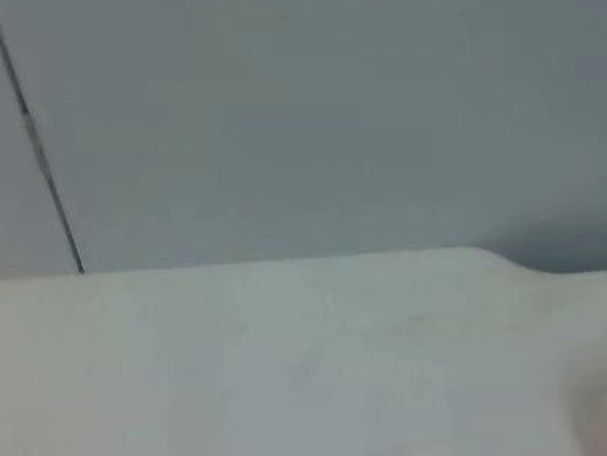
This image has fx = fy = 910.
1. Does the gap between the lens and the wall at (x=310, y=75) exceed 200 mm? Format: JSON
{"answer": true}
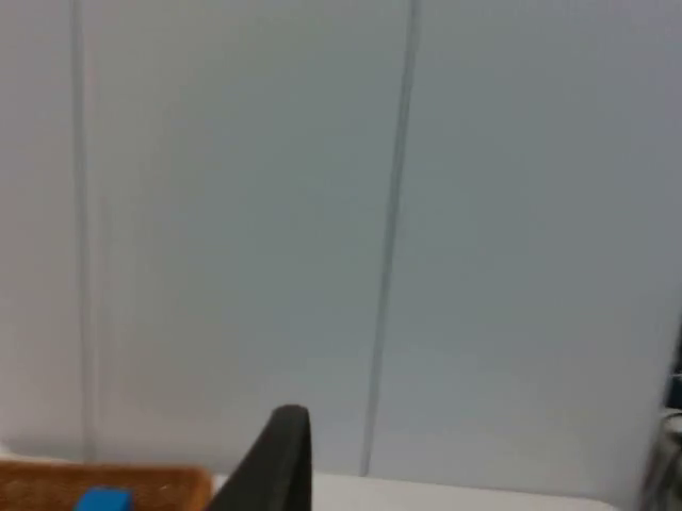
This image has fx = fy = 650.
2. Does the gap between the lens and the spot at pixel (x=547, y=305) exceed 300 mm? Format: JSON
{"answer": true}
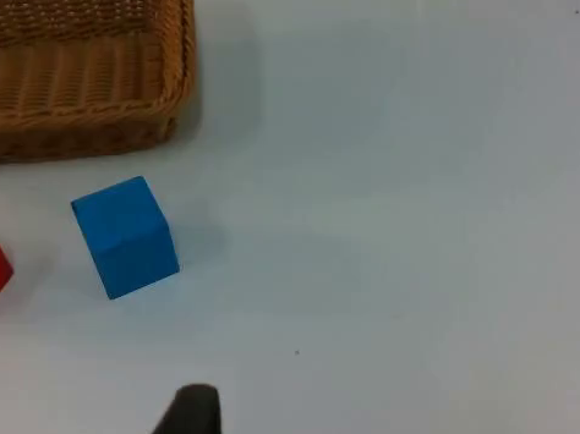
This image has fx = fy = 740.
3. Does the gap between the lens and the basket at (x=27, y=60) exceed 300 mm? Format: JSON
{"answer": true}
